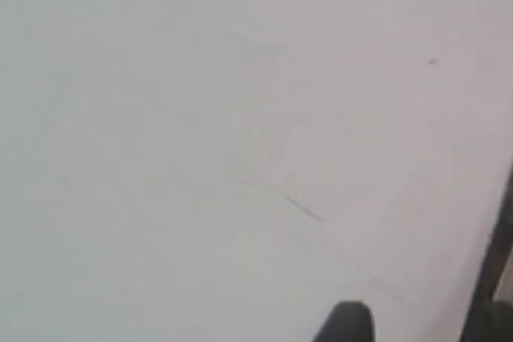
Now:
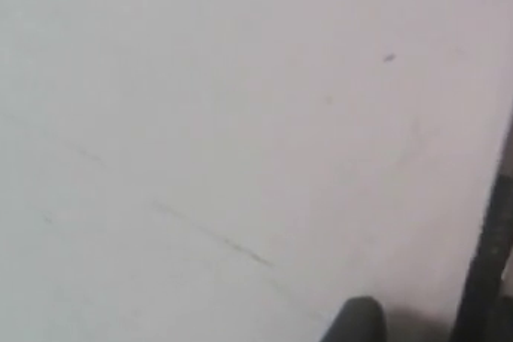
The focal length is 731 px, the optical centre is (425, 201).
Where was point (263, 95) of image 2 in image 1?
[326, 105]
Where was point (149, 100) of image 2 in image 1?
[238, 101]
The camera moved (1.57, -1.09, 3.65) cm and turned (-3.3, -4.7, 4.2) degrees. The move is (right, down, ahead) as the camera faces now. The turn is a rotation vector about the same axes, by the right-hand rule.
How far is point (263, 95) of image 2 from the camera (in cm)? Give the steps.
Match in image 1: (326, 105)
Lens distortion: small
Without the rotation = (326, 105) rotated by (3.3, 4.7, -4.2) degrees = (378, 68)
Shift in x = 378 − 263 = 115 px
Pixels from centre = 378 − 425 = -47 px
Depth = (focal length × move right − pixels from centre × move ahead) / shift = (731 × 1.57 − (-47) × 3.65) / 115 = (1147.67 − (-171.55)) / 115 = 1319.22 / 115 = 11.5 cm
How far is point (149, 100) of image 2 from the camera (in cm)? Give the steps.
Match in image 1: (238, 101)
Lens distortion: small
Without the rotation = (238, 101) rotated by (3.3, 4.7, -4.2) degrees = (291, 72)
Shift in x = 291 − 149 = 142 px
Pixels from centre = 291 − 425 = -134 px
Depth = (focal length × move right − pixels from centre × move ahead) / shift = (731 × 1.57 − (-134) × 3.65) / 142 = (1147.67 − (-489.1)) / 142 = 1636.77 / 142 = 11.5 cm
